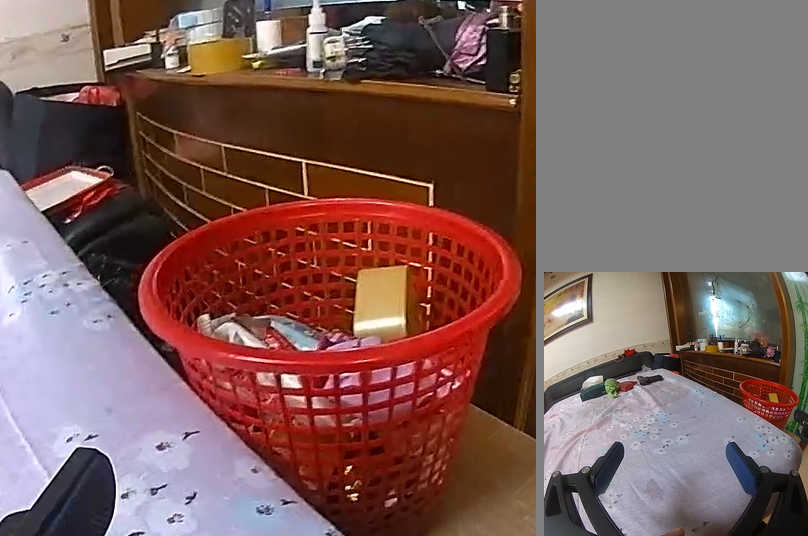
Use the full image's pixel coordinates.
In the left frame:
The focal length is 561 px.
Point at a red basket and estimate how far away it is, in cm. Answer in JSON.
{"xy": [329, 261], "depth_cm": 41.1}
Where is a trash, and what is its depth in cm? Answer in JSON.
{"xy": [289, 332], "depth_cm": 36.3}
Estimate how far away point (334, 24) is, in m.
0.85
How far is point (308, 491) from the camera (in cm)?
29.1
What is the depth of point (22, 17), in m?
1.51
